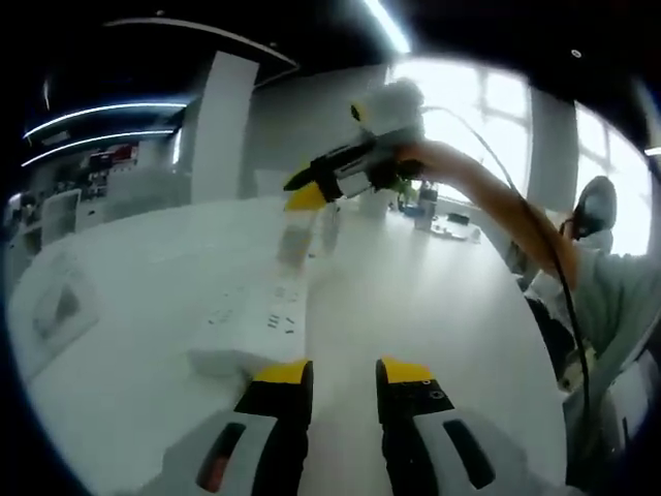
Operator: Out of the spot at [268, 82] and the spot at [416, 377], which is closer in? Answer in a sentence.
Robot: Comparing the spot at [268, 82] and the spot at [416, 377], the smaller distance from the camera belongs to the spot at [416, 377].
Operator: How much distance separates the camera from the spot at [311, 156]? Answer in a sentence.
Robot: In this image, the depth of the spot at [311, 156] is roughly 2.36 m.
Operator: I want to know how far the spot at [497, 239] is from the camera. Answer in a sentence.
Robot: Relative to the camera, the spot at [497, 239] sits at a depth of 1.71 m.
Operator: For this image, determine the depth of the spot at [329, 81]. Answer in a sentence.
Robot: The estimated depth of the spot at [329, 81] from the camera is 1.97 m.
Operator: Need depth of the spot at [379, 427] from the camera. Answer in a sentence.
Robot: The distance between the lens and the spot at [379, 427] is 0.11 m.
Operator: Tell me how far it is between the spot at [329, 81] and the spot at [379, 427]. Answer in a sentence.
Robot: Between the spot at [329, 81] and the spot at [379, 427], the distance is 2.86 m.
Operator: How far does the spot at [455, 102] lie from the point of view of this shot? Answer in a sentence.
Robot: The depth at the spot at [455, 102] is 1.51 m.
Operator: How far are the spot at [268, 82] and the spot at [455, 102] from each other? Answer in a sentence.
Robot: The direct distance between the spot at [268, 82] and the spot at [455, 102] works out to 2.35 m.
